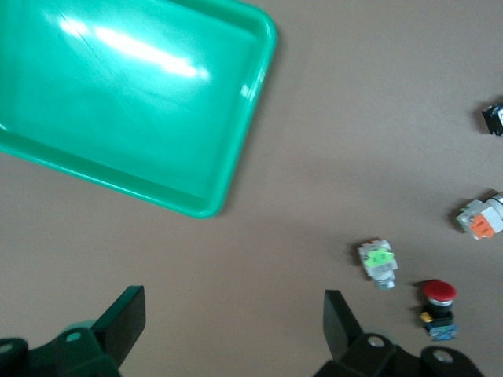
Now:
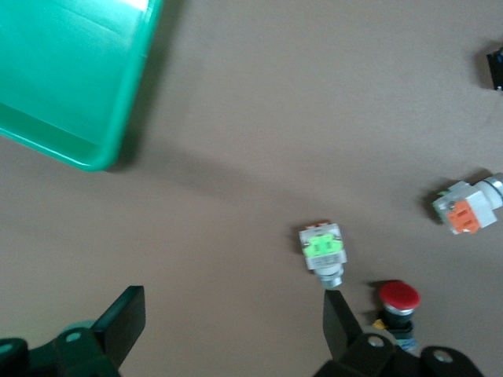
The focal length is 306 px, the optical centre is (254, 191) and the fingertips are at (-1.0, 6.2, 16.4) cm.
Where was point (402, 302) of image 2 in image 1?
[442, 296]
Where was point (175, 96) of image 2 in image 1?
[261, 156]
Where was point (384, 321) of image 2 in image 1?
[430, 313]
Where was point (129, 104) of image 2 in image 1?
[233, 167]
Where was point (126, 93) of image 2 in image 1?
[232, 160]
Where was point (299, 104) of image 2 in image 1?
[350, 156]
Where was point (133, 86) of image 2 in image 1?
[237, 154]
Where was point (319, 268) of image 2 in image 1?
[377, 275]
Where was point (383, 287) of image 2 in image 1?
[426, 286]
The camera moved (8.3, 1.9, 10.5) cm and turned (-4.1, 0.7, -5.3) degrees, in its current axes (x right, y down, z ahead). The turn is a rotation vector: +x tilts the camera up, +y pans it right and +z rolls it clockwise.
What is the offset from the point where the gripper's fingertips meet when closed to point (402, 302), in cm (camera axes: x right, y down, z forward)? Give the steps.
In image 1: (442, 296)
Lens distortion: small, but the shift is too small to rely on once the turn is undone
Depth ≈ 30.5 cm
Right of the camera ≈ 14.9 cm
Down from the camera ≈ 11.2 cm
Offset = (right, down, depth) - fingertips = (14.9, 11.2, 30.5) - (-1.0, 6.2, 16.4) = (15.9, 5.0, 14.1) cm
Between the fingers? no
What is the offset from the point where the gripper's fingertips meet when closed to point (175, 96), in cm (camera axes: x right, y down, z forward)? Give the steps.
In image 1: (261, 156)
Lens distortion: small
Corrected for the turn = (261, 156) rotated by (4.1, -0.7, 5.3) degrees = (262, 134)
Shift in x = 262 - 175 = 87 px
Pixels from centre = 262 - 254 = 8 px
Depth = (focal length · move right - pixels from centre · move ahead) / shift = (306 · 8.3 - 8 · 10.5) / 87 = (2539.8 - 84) / 87 = 2455.8 / 87 = 28.2 cm
Right of the camera = (x - centre x) · depth / focal length = (175 - 254) · 28.2 / 306 = -7.3 cm
Down from the camera = (y - centre y) · depth / focal length = (96 - 191) · 28.2 / 306 = -8.8 cm
Offset = (right, down, depth) - fingertips = (-7.3, -8.8, 28.2) - (-1.0, 6.2, 16.4) = (-6.3, -15.0, 11.8) cm
Between the fingers? no
